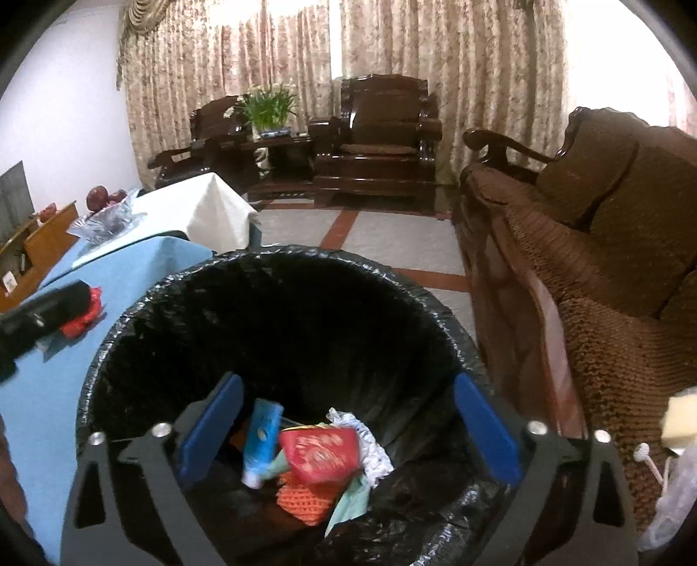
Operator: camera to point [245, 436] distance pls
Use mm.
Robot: roughly 339 millimeters
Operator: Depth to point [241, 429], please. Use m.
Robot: roughly 0.352 meters
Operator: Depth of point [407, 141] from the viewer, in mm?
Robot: roughly 1768 millimeters
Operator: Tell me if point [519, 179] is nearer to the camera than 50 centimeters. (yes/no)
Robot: no
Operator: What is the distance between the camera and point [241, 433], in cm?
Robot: roughly 34.7 centimeters
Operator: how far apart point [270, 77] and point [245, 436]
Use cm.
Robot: roughly 271.5 centimeters
